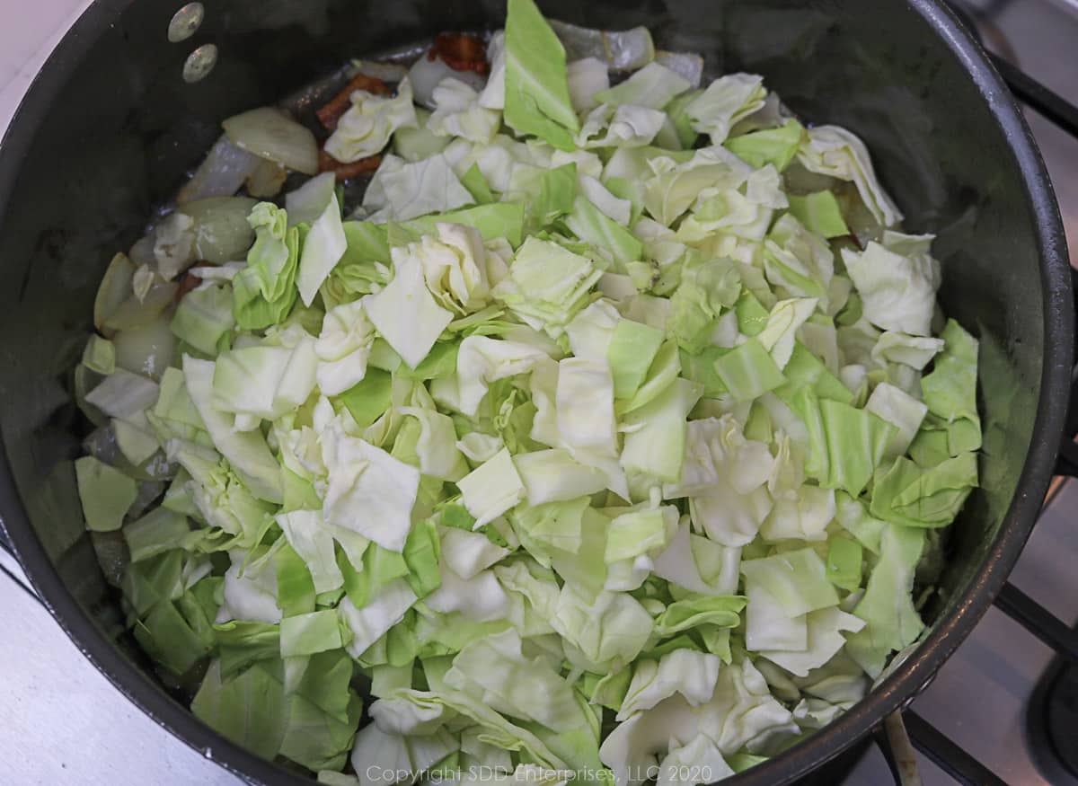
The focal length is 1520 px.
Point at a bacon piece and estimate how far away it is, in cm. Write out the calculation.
Pixel: (345, 98)
Opposite edges: (318, 119), (379, 79)
Apparent size = √((379 − 318)² + (119 − 79)²) = 73 px
Real size ≈ 2.2 cm
Depth = focal length × real size ÷ apparent size = 1520 × 2.2 ÷ 73 = 45.8 cm
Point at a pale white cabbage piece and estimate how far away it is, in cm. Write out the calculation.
Pixel: (371, 123)
Opposite edges: (330, 154), (410, 92)
Apparent size = √((410 − 330)² + (154 − 92)²) = 101 px
Real size ≈ 2.9 cm
Depth = focal length × real size ÷ apparent size = 1520 × 2.9 ÷ 101 = 43.6 cm
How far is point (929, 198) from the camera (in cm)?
42.4
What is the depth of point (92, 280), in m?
0.404
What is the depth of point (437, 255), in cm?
38.2
